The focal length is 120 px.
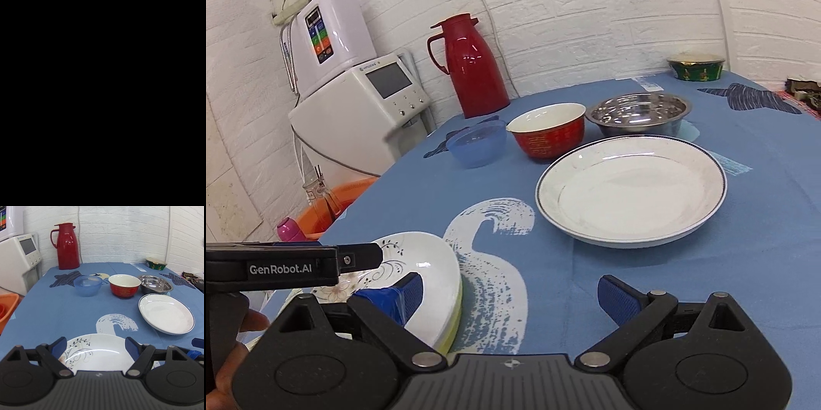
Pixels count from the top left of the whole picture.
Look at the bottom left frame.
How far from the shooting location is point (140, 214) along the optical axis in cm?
58.7

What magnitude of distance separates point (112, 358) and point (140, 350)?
0.381 ft

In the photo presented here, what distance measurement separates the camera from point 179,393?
35 millimetres

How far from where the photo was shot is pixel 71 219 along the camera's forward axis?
1.885 ft

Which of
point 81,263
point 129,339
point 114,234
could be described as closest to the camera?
point 129,339

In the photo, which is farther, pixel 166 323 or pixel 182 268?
pixel 182 268

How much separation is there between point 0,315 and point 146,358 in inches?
28.80

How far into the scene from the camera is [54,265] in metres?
0.742

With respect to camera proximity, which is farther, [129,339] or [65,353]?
[65,353]

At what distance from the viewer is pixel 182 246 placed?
2.383ft

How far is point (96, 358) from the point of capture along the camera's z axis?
20.2 centimetres

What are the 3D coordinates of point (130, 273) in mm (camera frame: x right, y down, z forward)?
(155, -184, 595)

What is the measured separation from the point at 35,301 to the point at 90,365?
304mm

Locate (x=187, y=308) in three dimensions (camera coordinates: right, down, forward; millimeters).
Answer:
(267, 0, 295)

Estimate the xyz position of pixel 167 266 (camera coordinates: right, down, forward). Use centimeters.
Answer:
(54.9, -35.3, 83.3)

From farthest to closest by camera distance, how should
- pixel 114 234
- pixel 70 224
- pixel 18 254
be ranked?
pixel 114 234, pixel 70 224, pixel 18 254

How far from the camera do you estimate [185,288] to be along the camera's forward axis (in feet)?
1.589

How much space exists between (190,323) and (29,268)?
28.81 inches

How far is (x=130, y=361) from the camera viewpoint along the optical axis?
196 millimetres

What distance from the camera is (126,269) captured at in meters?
0.653

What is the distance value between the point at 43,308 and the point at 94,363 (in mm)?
243

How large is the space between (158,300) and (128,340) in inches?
10.92

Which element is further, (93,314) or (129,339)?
(93,314)
